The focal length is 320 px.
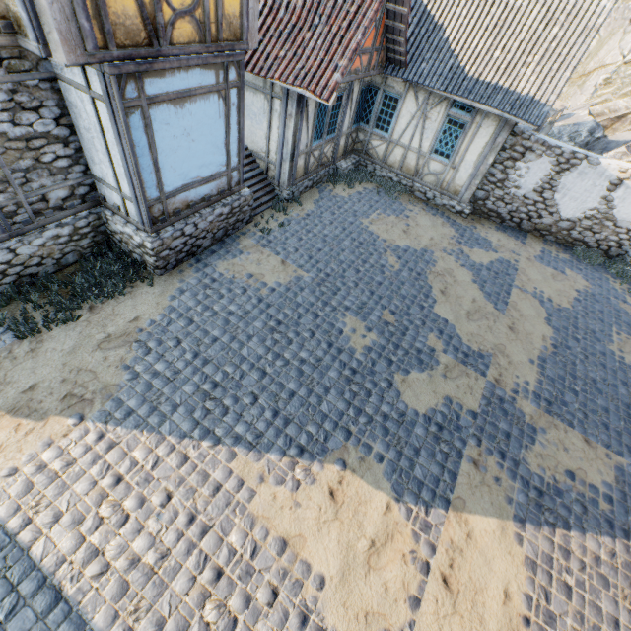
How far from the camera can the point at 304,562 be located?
4523 mm

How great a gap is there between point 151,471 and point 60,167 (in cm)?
603

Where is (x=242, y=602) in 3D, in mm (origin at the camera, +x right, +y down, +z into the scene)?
(-964, 3772, 4141)

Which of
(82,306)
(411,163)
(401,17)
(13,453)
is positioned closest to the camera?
(13,453)

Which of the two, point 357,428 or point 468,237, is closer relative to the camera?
point 357,428

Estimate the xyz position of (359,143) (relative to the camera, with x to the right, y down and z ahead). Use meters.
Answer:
(1.77, -6.94, 12.73)

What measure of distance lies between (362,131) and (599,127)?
14980mm

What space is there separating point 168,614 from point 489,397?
6.70 metres

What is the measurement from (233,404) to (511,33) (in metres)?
12.9

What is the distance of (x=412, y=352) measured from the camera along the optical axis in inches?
290

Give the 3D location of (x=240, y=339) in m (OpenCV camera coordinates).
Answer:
(-1.61, 0.52, 6.75)

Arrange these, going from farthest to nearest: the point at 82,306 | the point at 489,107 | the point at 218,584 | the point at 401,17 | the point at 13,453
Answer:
the point at 489,107
the point at 401,17
the point at 82,306
the point at 13,453
the point at 218,584

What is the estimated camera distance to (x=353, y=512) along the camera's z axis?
5043mm

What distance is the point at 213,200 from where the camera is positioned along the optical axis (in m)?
7.95

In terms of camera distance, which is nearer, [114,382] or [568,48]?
[114,382]

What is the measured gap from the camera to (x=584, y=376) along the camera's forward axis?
7.87 m

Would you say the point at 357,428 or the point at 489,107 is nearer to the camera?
the point at 357,428

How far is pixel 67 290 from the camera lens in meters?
6.77

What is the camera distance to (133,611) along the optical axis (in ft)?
12.8

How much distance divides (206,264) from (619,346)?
11.5 m

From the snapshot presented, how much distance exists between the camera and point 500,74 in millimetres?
9469

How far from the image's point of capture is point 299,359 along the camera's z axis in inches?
264

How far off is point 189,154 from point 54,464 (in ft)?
20.1
